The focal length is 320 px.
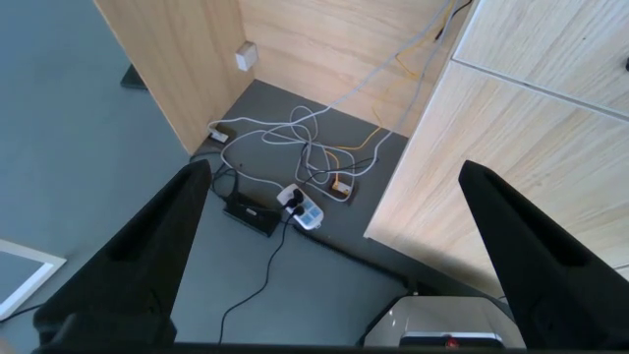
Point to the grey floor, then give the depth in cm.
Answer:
(88,147), 121.8 cm

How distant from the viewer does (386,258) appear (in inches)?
41.07

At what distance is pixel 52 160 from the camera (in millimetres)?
1189

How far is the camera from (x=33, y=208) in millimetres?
1103

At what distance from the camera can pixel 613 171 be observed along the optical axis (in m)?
0.462

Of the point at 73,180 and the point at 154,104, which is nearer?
the point at 73,180

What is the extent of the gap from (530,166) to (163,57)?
0.918 m

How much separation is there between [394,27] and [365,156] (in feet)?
1.449

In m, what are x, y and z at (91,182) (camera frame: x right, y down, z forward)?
(-0.785, 0.006, 1.152)

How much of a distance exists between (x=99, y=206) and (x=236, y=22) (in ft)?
2.550

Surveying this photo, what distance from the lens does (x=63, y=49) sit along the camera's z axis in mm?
1445

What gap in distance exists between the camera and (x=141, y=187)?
45.14 inches

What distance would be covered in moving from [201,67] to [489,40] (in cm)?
90.3

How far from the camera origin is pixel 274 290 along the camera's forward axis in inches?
39.22

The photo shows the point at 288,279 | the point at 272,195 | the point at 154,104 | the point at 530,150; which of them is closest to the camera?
the point at 530,150

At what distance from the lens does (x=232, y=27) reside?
1109mm

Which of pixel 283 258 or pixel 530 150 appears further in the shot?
pixel 283 258

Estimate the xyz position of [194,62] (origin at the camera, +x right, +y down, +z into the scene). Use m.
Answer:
(-0.377, -0.367, 1.023)
